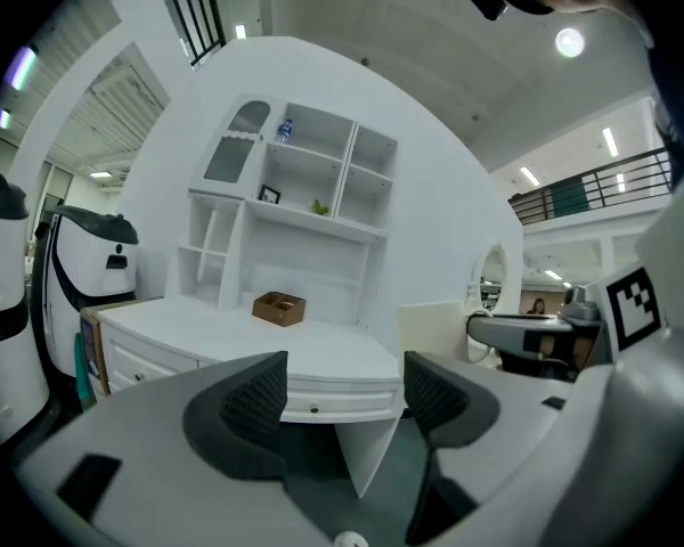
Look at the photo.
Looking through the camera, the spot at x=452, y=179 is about 121.2 centimetres away.
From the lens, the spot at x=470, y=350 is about 15.9 centimetres away.
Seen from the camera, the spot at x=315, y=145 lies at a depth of 93.7 centimetres.
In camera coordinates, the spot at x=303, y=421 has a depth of 37.6 centimetres.
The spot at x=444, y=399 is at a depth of 5.3 centimetres.
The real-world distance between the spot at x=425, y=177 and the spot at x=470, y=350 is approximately 138.5 centimetres.
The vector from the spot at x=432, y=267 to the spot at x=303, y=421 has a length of 116.9 centimetres.
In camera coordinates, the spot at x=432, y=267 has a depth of 115.1 centimetres.
